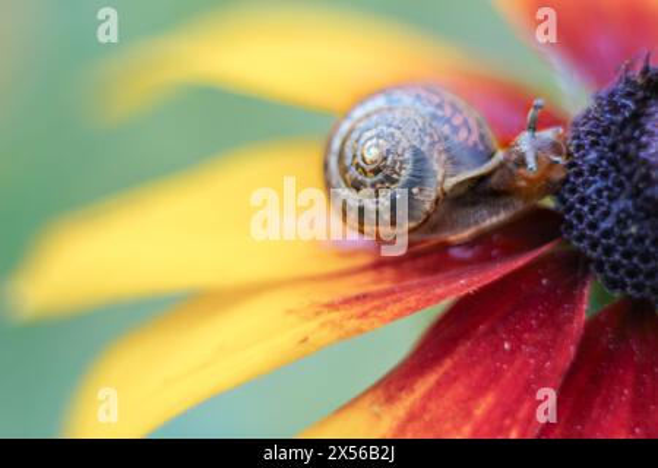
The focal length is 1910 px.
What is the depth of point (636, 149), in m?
0.13
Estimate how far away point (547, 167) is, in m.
0.14
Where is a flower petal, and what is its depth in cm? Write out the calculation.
Location: (282, 325)
Opposite edges: (72, 413), (554, 228)
Span in the image = sqrt((554 - 72)**2 + (413 - 228)**2) = 516 px
Actual span ~ 3.8 cm
Depth = focal length * actual span / span in the image = 1910 * 3.8 / 516 = 14.1 cm
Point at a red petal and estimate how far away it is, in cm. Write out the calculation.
Location: (481, 361)
Opposite edges: (303, 435), (587, 288)
Span in the image = sqrt((587 - 303)**2 + (435 - 288)**2) = 320 px
Actual span ~ 2.2 cm
Depth = focal length * actual span / span in the image = 1910 * 2.2 / 320 = 13.1 cm
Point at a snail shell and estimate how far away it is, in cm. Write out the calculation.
Location: (404, 151)
Opposite edges: (328, 185), (481, 119)
Span in the image = sqrt((481 - 328)**2 + (185 - 119)**2) = 167 px
Actual span ~ 1.2 cm
Depth = focal length * actual span / span in the image = 1910 * 1.2 / 167 = 13.7 cm
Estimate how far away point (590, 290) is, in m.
0.14
